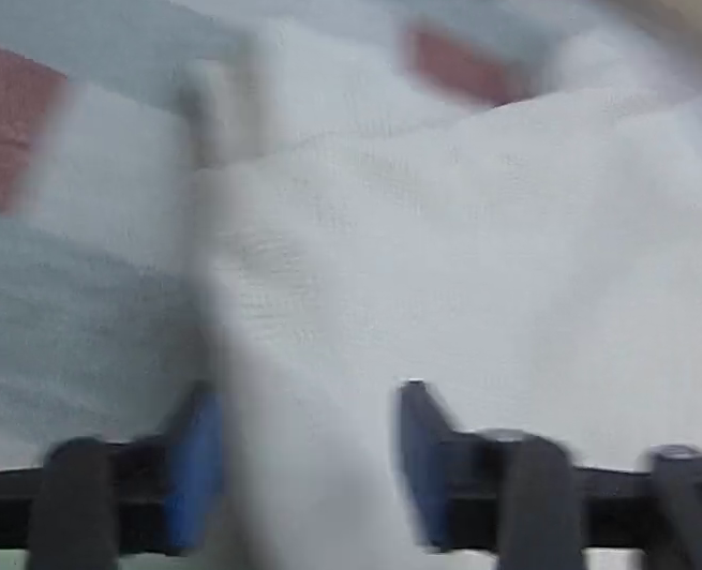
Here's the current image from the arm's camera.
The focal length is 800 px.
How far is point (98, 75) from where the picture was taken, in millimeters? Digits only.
278
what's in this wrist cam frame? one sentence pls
A blurry close-up of white cloth lying on a patterned fabric in grey-blue, white and dull red, with dark blue-padded gripper fingers at the bottom edge.
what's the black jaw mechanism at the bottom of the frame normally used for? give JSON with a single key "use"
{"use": "grasping and holding objects"}
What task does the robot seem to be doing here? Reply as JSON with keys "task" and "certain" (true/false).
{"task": "handling a cloth, possibly picking it up or folding it", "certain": false}
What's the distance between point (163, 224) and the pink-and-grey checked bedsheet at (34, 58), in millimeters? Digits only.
82
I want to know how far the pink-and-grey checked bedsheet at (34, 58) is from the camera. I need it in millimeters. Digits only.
267
